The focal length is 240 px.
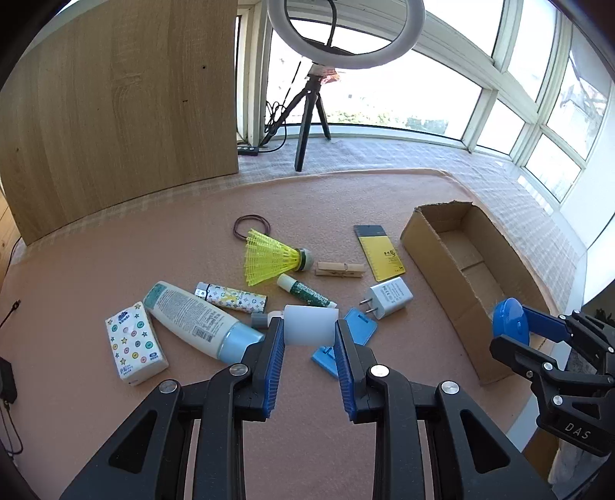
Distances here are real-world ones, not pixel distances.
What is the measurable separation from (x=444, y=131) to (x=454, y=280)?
31.87 inches

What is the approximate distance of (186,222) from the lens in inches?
12.39

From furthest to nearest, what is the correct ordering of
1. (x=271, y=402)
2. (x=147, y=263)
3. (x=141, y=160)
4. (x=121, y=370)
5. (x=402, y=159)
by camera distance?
1. (x=402, y=159)
2. (x=141, y=160)
3. (x=147, y=263)
4. (x=121, y=370)
5. (x=271, y=402)

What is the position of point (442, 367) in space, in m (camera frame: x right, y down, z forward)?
(0.158, 0.124, 0.228)

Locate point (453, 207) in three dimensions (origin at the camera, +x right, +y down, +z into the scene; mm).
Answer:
(241, -92, 333)

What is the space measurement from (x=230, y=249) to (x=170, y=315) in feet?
0.396

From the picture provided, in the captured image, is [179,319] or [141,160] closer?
[179,319]

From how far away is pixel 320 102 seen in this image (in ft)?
1.355

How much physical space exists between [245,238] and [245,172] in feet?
0.586

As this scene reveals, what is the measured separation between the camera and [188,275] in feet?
0.864

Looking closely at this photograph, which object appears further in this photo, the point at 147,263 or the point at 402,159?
the point at 402,159

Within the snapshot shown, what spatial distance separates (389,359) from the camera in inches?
9.12

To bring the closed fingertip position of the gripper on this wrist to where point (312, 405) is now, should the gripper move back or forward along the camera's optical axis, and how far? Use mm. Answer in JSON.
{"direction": "forward", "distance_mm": 65}

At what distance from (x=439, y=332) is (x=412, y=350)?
50 millimetres

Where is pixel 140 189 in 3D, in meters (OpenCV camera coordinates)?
(-0.304, -0.132, 0.334)

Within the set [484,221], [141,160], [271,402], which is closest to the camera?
[271,402]

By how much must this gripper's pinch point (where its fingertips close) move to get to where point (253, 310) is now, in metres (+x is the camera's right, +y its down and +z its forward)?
(-0.058, 0.016, 0.109)

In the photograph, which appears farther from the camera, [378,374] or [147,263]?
[147,263]

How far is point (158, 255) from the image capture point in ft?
0.895

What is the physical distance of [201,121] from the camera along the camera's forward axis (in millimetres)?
312

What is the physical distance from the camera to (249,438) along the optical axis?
16.7 cm

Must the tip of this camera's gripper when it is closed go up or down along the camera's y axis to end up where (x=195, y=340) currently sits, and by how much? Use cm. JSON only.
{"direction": "down", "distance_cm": 3.9}

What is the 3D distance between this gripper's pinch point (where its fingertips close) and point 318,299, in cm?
12.1

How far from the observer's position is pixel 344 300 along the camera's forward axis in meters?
0.270

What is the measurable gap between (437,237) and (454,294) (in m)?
0.075

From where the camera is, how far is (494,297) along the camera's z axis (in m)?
0.297

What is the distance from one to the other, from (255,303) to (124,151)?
0.346m
